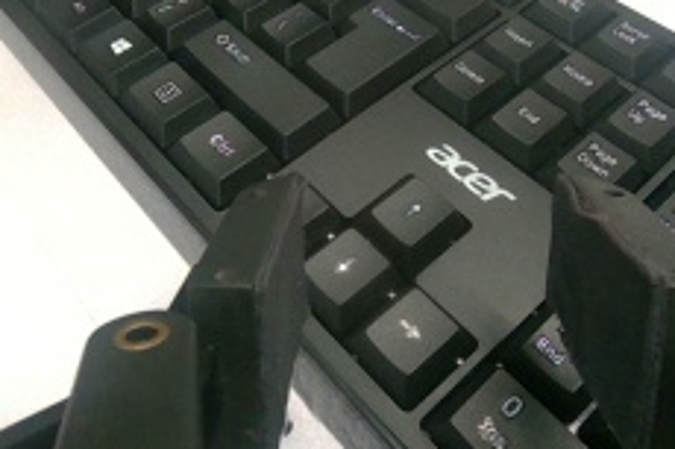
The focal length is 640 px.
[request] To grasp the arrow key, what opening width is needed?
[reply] 17 mm
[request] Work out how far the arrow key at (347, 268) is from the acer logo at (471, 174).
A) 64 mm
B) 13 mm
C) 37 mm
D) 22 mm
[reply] C) 37 mm
